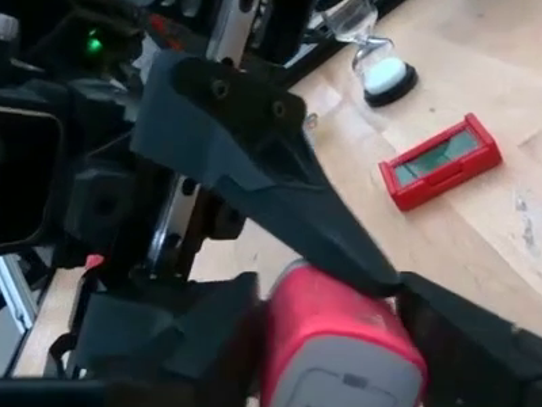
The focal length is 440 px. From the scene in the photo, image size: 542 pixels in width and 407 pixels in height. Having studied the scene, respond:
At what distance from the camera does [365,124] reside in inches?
13.88

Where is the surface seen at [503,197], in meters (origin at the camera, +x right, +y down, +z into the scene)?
(0.117, -0.003, 0.216)

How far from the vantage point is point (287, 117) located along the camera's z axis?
0.469 feet

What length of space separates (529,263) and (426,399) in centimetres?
12.7

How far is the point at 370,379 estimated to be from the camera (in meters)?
0.08

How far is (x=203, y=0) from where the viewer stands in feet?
0.44

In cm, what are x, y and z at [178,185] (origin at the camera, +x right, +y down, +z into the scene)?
(-2.9, -0.6, 14.1)

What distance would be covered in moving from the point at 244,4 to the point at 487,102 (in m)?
0.20

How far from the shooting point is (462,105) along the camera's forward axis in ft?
0.95

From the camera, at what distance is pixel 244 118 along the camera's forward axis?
131mm

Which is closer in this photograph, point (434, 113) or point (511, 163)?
point (511, 163)

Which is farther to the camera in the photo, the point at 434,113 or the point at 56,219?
the point at 434,113

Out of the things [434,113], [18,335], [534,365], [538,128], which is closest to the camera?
[534,365]

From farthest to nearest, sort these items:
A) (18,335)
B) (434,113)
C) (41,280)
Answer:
(41,280) → (18,335) → (434,113)

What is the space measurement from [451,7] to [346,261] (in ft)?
1.28

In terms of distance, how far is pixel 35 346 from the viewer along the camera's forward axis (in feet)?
1.48

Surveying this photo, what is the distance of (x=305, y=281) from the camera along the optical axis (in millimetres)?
97

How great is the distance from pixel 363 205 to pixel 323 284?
193mm

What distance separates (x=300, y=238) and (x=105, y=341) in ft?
0.23

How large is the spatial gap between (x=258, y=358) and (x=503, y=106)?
0.796ft

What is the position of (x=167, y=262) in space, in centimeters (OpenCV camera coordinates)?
(-3.6, 2.0, 15.2)

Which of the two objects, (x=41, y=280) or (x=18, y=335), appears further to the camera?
(x=41, y=280)

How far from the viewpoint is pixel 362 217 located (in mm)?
274
